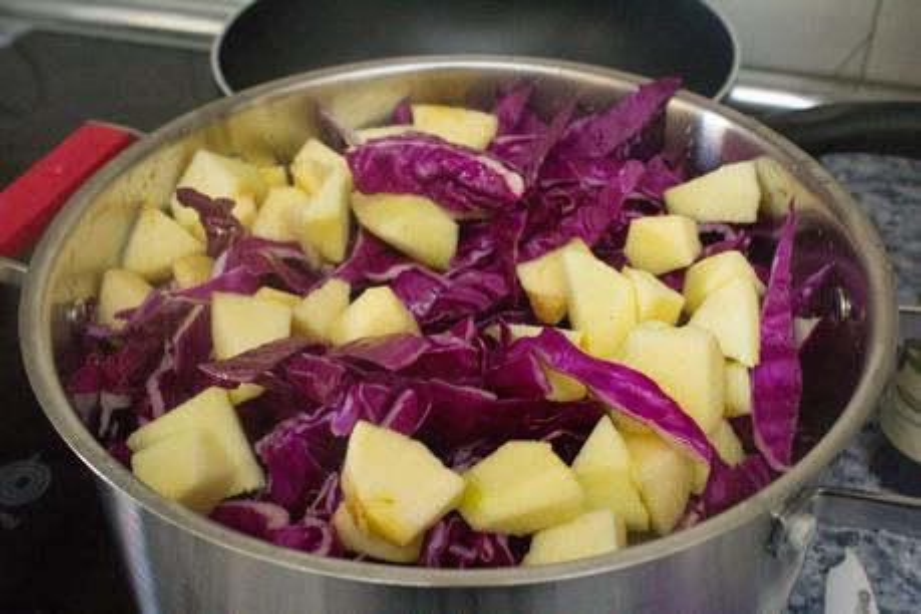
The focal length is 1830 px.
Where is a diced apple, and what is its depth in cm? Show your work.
Location: (217, 426)
Edges: (163, 414), (261, 470)
Size in the image = √((261 - 163)² + (470 - 414)²) = 113 px
Actual size ≈ 3.3 cm
Distance = focal length × actual size / size in the image = 1830 × 3.3 / 113 = 53.4 cm
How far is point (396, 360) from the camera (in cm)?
53.1
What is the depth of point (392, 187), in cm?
59.9
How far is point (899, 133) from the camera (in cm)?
60.5
